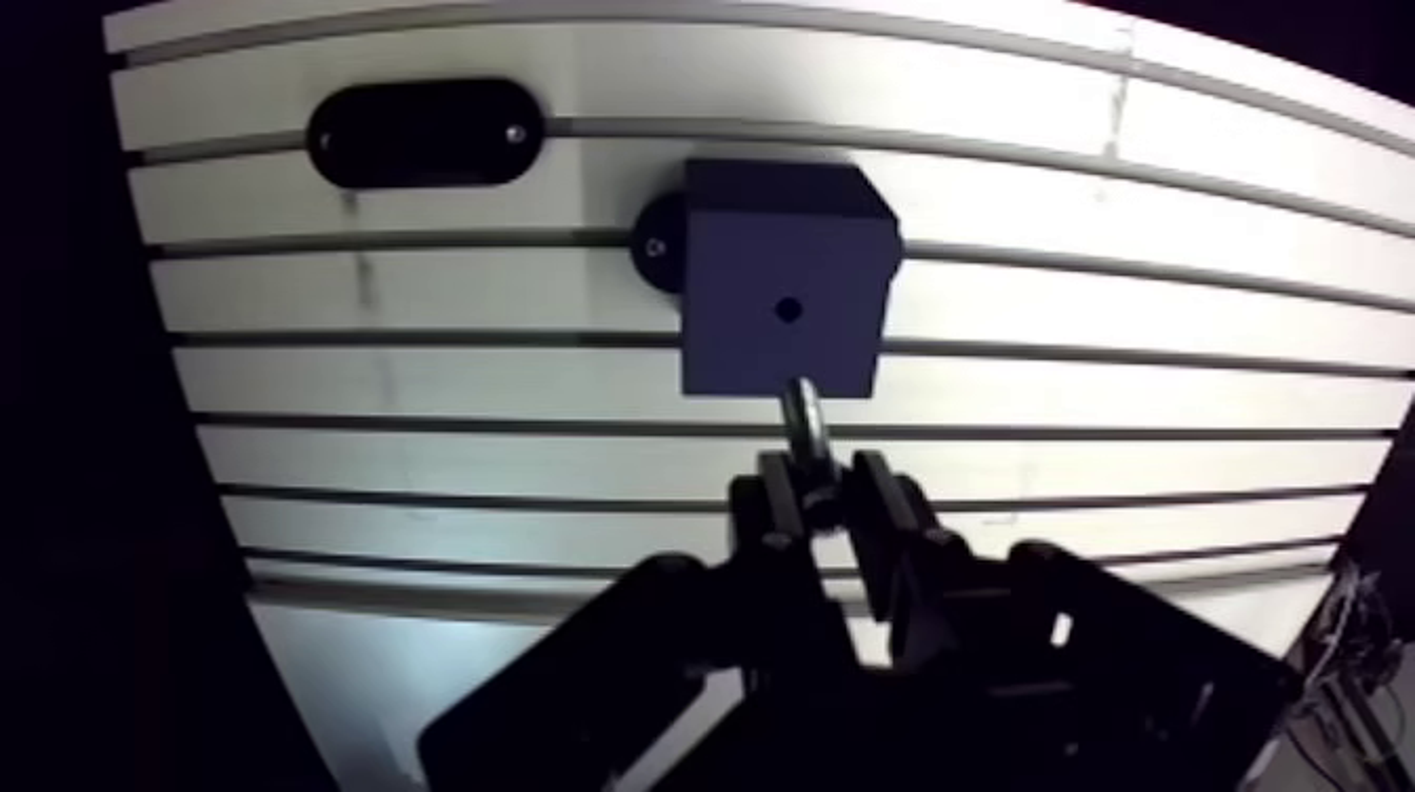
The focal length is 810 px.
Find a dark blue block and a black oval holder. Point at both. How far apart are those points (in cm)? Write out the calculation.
Dark blue block: at (792, 226), depth ≈ 27.3 cm
Black oval holder: at (449, 133), depth ≈ 30.8 cm
Difference in the image plane ≈ 14.1 cm
Depth difference = 30.8 − 27.3 = 3.5 cm
Distance = √(difference in the image plane² + depth difference²) = √(14.1² + 3.5²) = 14.5 cm
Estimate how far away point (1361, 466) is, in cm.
43.0
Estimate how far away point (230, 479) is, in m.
0.418
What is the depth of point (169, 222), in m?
0.333
